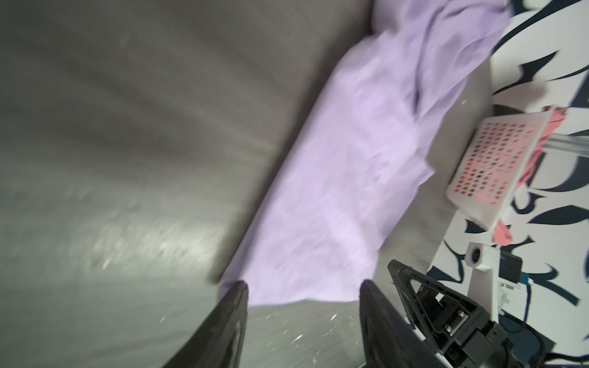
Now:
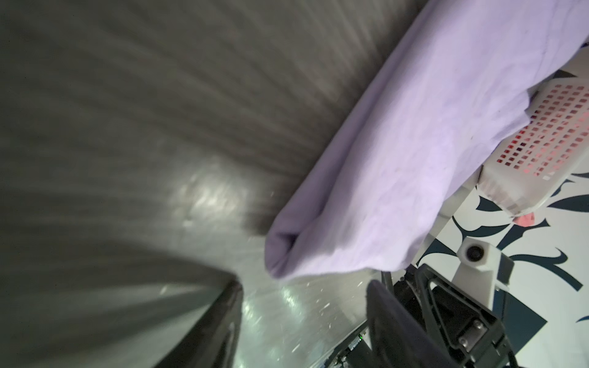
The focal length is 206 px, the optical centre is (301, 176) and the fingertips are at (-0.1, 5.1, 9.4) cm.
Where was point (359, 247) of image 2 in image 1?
[286, 285]
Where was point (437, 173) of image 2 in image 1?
[346, 226]
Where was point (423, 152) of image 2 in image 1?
[321, 218]
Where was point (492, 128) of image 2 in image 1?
[406, 180]
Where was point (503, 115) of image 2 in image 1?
[408, 170]
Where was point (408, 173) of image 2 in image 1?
[313, 233]
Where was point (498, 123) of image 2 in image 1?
[409, 175]
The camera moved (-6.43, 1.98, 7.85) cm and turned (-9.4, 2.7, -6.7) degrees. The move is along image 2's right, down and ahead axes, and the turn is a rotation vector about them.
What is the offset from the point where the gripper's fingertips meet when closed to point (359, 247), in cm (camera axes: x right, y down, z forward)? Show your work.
Same point in image 1: (286, 285)
Lens distortion: small
Corrected for the turn = (286, 285) rotated by (9.4, -2.7, 6.7) degrees = (268, 243)
Shift in x = 268 - 359 = -91 px
Pixels from centre = 268 - 301 = -33 px
Depth = (focal length × move right - pixels from centre × move ahead) / shift = (206 × (-6.43) - (-33) × 7.85) / (-91) = (-1324.58 - (-259.05)) / (-91) = -1065.53 / (-91) = 11.7 cm
Right of the camera ≈ 3.3 cm
Down from the camera ≈ 3.7 cm
Offset = (right, down, depth) - fingertips = (3.3, 3.7, 11.7) - (-0.1, 5.1, 9.4) = (3.4, -1.4, 2.3) cm
Between the fingers? no
